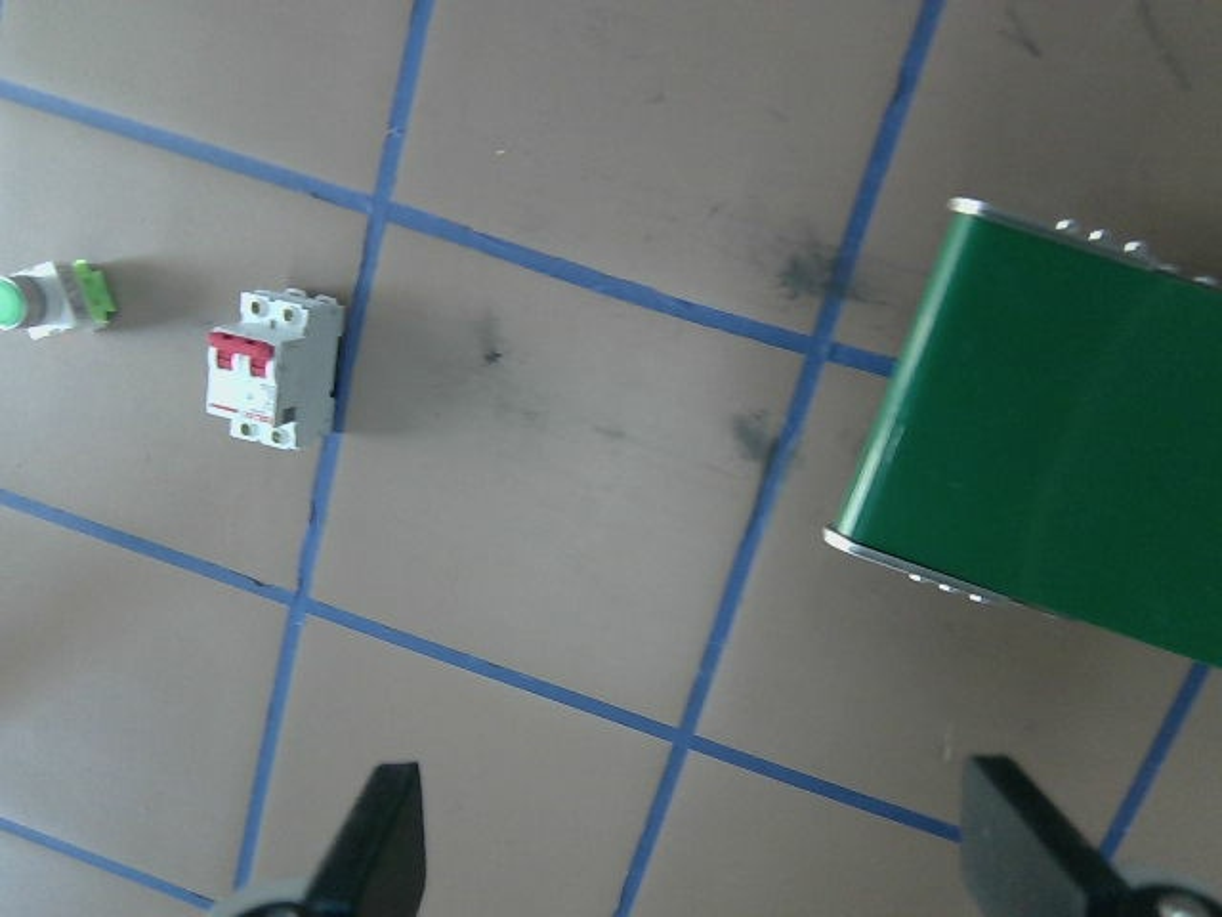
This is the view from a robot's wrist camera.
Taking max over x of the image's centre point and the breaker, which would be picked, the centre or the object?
The centre.

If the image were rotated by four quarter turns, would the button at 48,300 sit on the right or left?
Left.

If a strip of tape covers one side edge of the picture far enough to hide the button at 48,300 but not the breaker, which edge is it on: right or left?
Left.

